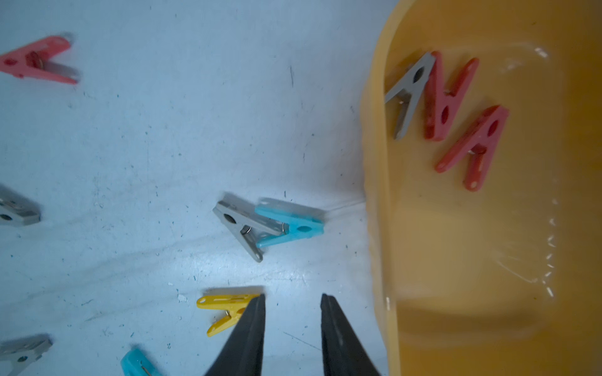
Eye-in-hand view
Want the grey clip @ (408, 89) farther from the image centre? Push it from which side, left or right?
Left
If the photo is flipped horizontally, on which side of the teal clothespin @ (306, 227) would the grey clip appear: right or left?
Left
